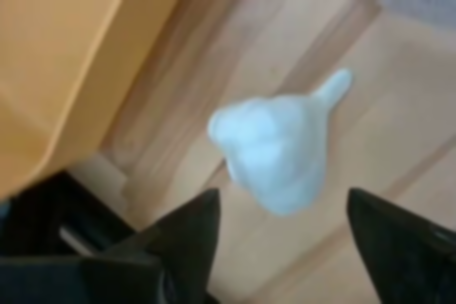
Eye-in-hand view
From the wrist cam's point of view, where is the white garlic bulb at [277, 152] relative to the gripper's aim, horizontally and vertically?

Left: 3 millimetres, up: 19 millimetres.

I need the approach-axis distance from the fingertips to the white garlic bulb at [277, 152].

About 5 millimetres.

